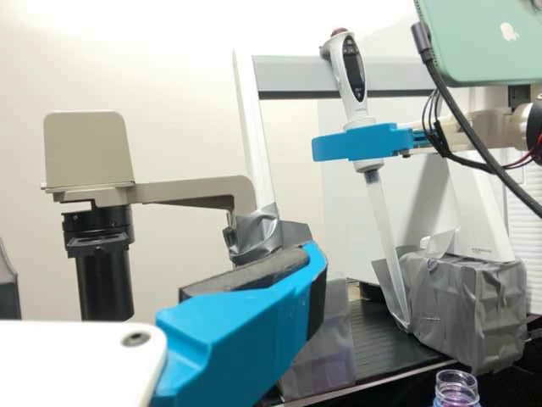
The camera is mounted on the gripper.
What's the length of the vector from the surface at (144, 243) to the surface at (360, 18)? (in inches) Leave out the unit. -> 39.6
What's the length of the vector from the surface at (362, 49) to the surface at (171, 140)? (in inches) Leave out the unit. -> 25.6
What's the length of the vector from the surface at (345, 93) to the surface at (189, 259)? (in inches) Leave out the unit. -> 34.5
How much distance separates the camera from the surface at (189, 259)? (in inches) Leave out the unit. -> 46.4
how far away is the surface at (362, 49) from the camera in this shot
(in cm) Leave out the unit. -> 65.2
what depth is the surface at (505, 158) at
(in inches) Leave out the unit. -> 18.8
